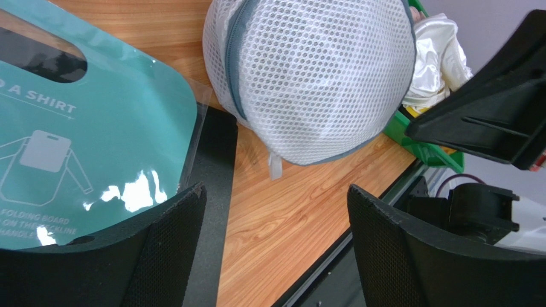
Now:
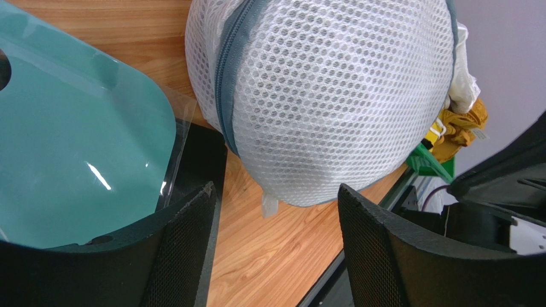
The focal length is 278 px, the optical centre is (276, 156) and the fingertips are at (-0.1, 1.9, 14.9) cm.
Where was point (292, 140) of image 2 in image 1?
[283, 101]
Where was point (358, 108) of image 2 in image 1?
[331, 75]
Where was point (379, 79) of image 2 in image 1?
[344, 52]
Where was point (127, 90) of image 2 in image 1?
[162, 81]
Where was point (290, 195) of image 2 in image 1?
[288, 151]
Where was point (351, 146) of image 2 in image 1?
[330, 106]
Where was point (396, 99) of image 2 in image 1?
[363, 68]
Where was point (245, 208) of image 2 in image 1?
[256, 178]
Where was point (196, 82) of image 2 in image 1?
[210, 71]
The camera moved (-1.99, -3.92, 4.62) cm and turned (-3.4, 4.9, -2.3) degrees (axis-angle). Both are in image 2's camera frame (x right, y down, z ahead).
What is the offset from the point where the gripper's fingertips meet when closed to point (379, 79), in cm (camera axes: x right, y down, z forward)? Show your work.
Match in image 1: (344, 52)
Lens distortion: small
Corrected for the turn = (344, 52) rotated by (3.4, -4.9, 2.3) degrees = (325, 37)
Disparity in x = 325 - 379 = -54 px
Pixels from centre = 325 - 276 = 49 px
Depth = (focal length · move right - pixels from centre · move ahead) / disparity = (278 · (-1.99) - 49 · 4.62) / (-54) = (-553.22 - 226.38) / (-54) = -779.6 / (-54) = 14.4 cm
Right of the camera = (x - centre x) · depth / focal length = (379 - 276) · 14.4 / 278 = 5.3 cm
Down from the camera = (y - centre y) · depth / focal length = (79 - 156) · 14.4 / 278 = -4.0 cm
Offset = (right, down, depth) - fingertips = (5.3, -4.0, 14.4) - (-0.1, 1.9, 14.9) = (5.4, -5.9, -0.5) cm
If I closed now, would that point be between the fingertips? no
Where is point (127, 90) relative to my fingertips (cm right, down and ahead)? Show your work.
Match in image 1: (162, 81)
Lens distortion: small
Corrected for the turn = (162, 81) rotated by (3.4, -4.9, 2.3) degrees = (134, 54)
Disparity in y = 54 - 90 = -36 px
Pixels from centre = 54 - 156 = -102 px
Depth = (focal length · move down - pixels from centre · move ahead) / disparity = (278 · (-3.92) - (-102) · 4.62) / (-36) = (-1089.76 - (-471.24)) / (-36) = -618.52 / (-36) = 17.2 cm
Right of the camera = (x - centre x) · depth / focal length = (127 - 276) · 17.2 / 278 = -9.2 cm
Down from the camera = (y - centre y) · depth / focal length = (90 - 156) · 17.2 / 278 = -4.1 cm
Offset = (right, down, depth) - fingertips = (-9.2, -4.1, 17.2) - (-0.1, 1.9, 14.9) = (-9.1, -6.0, 2.3) cm
If I closed now, would that point be between the fingertips? no
